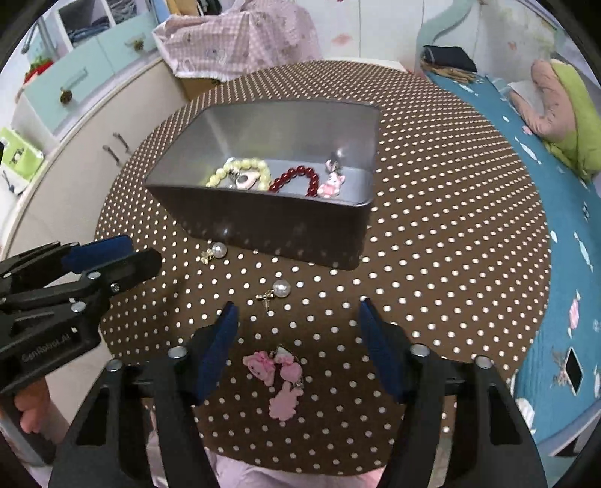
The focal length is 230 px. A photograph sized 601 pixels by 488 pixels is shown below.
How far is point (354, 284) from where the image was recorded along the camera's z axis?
0.482 ft

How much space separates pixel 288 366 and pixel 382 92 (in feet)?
1.14

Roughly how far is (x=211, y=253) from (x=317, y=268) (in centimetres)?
8.1

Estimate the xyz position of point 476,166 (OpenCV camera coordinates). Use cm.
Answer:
(18.9, -8.8, 17.8)

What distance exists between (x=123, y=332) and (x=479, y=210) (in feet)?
1.08

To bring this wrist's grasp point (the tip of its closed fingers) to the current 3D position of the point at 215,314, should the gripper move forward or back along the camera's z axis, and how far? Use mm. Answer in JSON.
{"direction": "forward", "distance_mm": 21}

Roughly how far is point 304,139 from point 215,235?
0.343 ft

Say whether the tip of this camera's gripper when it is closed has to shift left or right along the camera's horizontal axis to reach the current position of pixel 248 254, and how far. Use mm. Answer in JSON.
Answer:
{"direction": "left", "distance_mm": 36}

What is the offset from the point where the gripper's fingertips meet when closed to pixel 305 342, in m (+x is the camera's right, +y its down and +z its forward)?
(0.005, 0.021, 0.005)

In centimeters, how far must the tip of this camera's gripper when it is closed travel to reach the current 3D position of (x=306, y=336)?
1.9

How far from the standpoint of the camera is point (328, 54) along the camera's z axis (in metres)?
1.13

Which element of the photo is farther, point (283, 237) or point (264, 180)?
point (264, 180)

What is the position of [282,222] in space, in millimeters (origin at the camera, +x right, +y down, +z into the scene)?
(-7, -14, 121)

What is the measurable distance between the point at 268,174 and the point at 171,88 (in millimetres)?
1047

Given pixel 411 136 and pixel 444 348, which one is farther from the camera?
pixel 411 136

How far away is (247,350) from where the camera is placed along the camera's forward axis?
137mm

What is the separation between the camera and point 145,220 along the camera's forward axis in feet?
0.67

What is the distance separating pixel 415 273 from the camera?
5.65 inches

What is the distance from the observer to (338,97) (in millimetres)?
260

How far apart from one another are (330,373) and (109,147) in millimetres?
918

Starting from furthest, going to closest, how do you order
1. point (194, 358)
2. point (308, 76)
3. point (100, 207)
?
point (100, 207), point (308, 76), point (194, 358)

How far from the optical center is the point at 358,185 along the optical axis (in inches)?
7.10

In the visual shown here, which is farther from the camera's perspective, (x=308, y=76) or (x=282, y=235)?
(x=308, y=76)

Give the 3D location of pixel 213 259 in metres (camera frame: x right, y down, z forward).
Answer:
(-0.064, 0.007, 0.171)

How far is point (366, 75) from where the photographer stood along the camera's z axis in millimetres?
293

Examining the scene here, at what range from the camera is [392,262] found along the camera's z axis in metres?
0.15

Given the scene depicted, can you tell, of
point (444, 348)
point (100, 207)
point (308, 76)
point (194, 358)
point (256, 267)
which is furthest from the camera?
point (100, 207)
